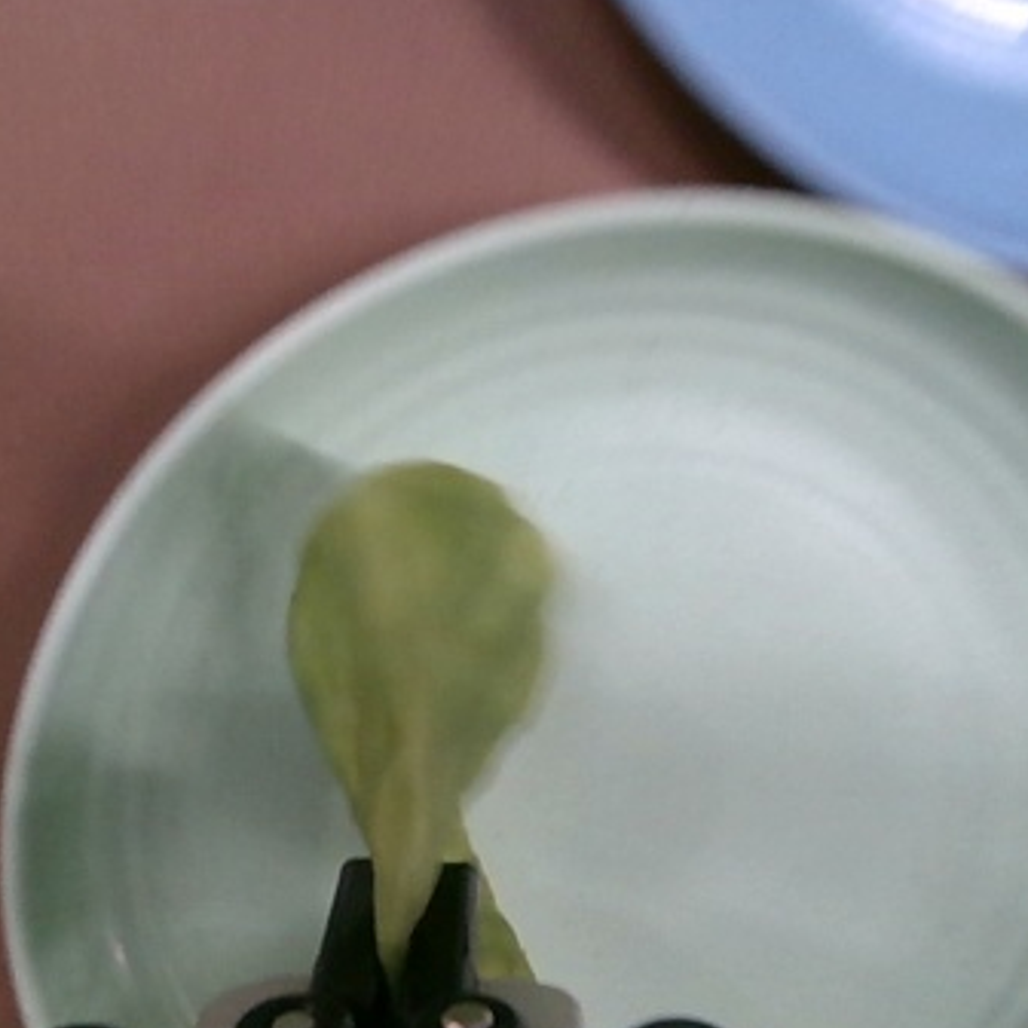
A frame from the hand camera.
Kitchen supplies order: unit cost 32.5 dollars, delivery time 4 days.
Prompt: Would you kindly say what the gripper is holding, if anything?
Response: The gripper is holding a green leaf.

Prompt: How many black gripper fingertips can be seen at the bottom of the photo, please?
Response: Two

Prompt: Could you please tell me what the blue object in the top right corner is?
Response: A blue plate or dish

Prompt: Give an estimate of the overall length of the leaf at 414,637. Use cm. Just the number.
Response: 6.6

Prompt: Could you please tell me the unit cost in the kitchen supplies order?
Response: 32.5 dollars

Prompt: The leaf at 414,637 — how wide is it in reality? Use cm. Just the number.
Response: 2.9

